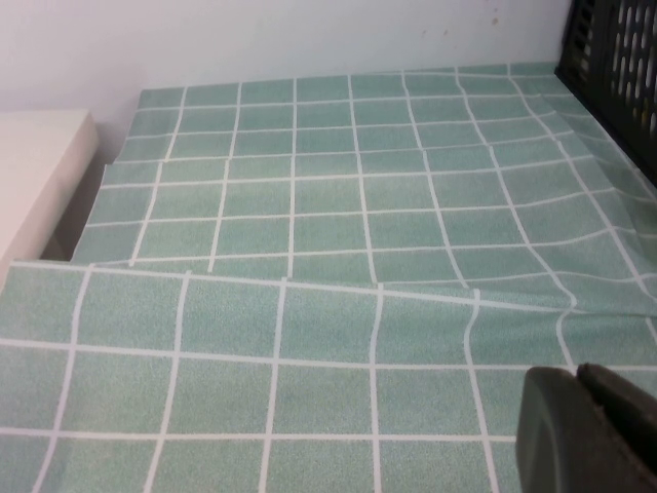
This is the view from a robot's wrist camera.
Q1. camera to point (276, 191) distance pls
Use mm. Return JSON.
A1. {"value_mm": 428}

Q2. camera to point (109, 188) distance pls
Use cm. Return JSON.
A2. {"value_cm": 43.4}

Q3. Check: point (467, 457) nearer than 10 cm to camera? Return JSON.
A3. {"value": false}

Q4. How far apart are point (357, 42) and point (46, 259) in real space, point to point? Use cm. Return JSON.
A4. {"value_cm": 31.6}

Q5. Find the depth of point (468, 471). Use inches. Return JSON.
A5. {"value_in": 10.1}

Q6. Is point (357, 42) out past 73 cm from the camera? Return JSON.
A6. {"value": false}

